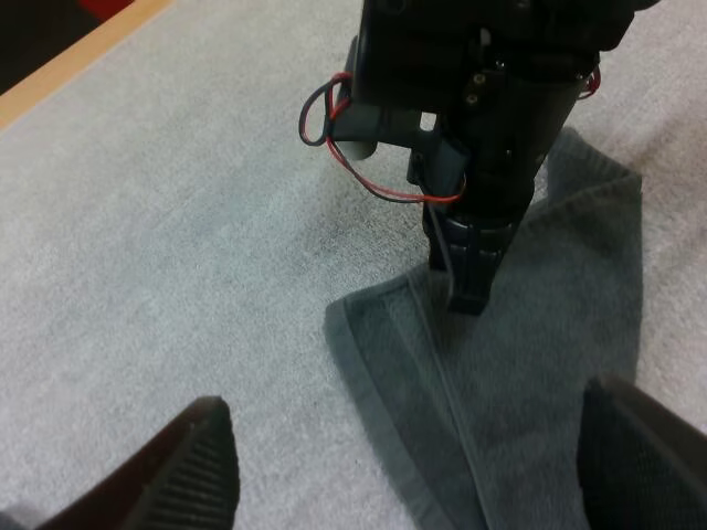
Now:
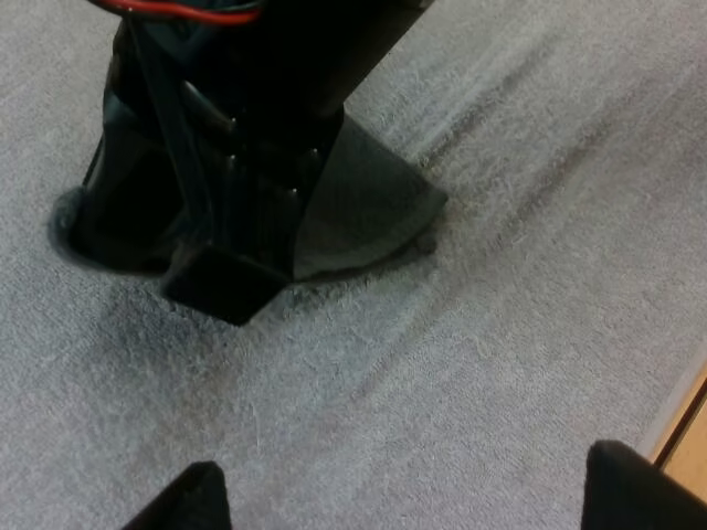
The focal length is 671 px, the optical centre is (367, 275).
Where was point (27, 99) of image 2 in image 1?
[208, 203]
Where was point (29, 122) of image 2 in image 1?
[209, 221]
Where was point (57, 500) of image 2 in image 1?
out of view
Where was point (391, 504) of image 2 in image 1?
out of view
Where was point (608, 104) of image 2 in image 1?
out of view
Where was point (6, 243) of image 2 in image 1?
[189, 323]
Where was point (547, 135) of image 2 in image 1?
[675, 218]
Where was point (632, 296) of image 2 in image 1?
out of view
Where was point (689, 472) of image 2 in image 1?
out of view
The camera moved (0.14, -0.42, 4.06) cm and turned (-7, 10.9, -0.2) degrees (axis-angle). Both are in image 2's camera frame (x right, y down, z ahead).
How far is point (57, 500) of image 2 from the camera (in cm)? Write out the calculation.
Match in image 1: out of view, so can't triangulate
Depth ≈ 34.4 cm
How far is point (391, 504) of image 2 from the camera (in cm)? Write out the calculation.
Match in image 1: out of view, so can't triangulate
Depth ≈ 35.0 cm
